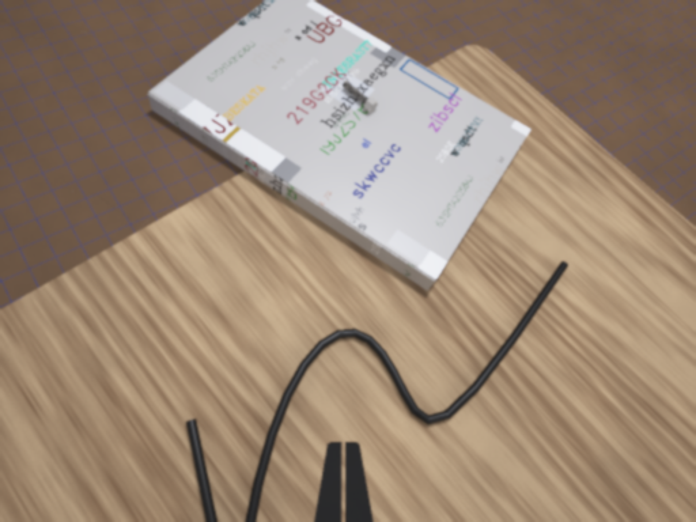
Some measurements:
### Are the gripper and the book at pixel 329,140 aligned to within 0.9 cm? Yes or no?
no

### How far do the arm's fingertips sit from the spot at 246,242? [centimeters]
About 16.9 cm straight-line.

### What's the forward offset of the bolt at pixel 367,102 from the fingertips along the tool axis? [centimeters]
It's 23.2 cm.

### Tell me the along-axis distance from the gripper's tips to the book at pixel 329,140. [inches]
Roughly 8.3 in ahead of the tips.

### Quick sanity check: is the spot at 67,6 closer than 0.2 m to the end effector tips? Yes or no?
no

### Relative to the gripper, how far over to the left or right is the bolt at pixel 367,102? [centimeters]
1.6 cm to the right, roughly.

